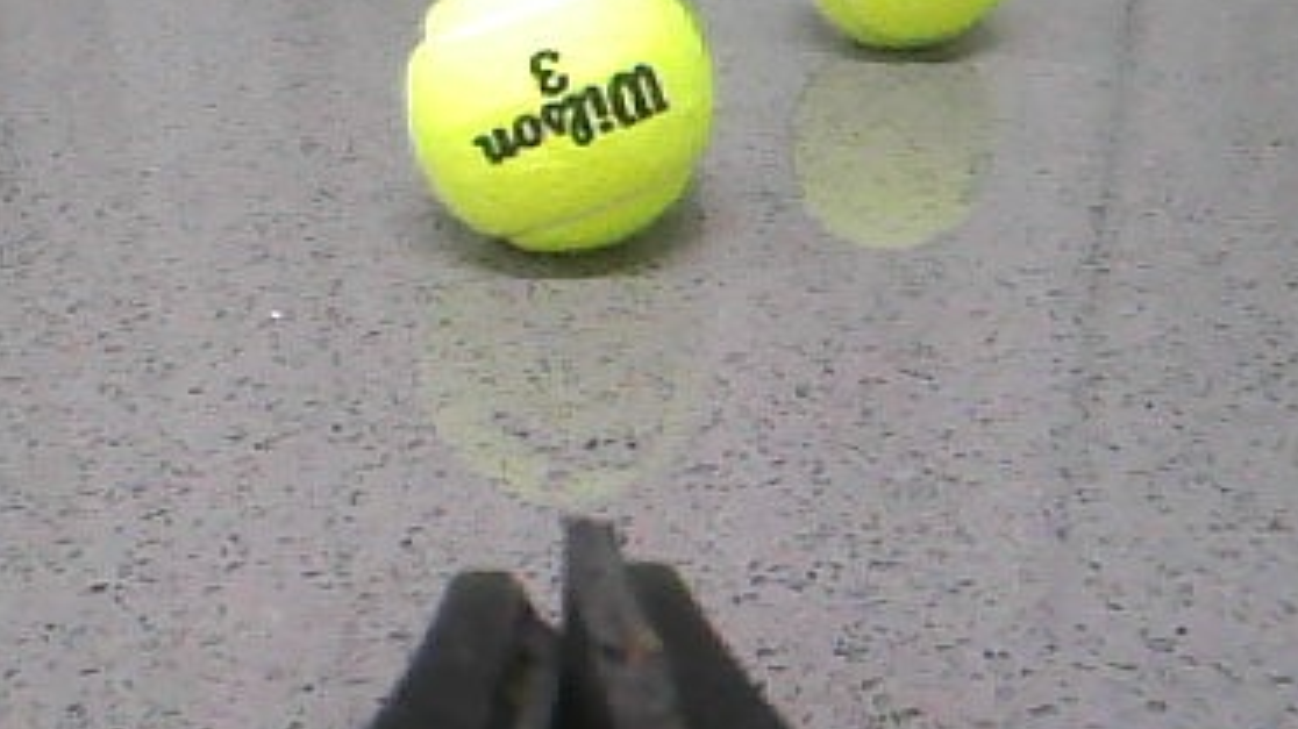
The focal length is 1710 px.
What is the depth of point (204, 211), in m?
0.424
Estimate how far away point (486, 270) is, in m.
0.384
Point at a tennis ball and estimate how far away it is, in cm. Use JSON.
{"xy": [563, 71], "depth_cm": 35.3}
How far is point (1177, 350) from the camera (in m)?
0.338
